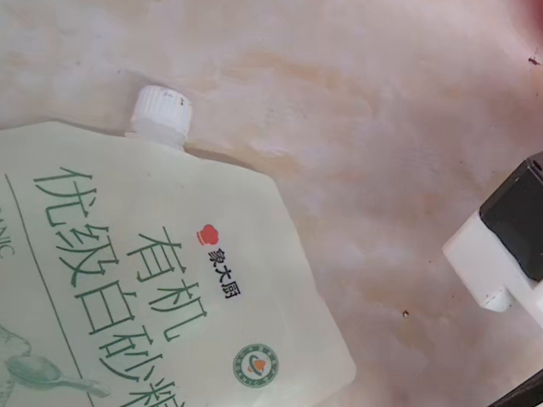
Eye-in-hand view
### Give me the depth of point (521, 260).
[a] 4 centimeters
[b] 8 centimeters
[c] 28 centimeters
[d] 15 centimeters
d

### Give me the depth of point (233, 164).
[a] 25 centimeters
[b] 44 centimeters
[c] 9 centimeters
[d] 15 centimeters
a

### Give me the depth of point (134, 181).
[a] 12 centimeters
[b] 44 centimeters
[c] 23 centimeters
c

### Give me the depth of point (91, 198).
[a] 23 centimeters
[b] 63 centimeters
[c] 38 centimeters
a

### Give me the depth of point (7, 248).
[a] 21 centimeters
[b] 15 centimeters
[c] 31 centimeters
a

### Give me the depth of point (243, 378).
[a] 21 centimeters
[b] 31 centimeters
a

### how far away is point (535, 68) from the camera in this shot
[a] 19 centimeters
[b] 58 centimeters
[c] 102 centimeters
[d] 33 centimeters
d

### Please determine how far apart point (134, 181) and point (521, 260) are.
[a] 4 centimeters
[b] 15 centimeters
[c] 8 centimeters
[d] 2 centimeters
b

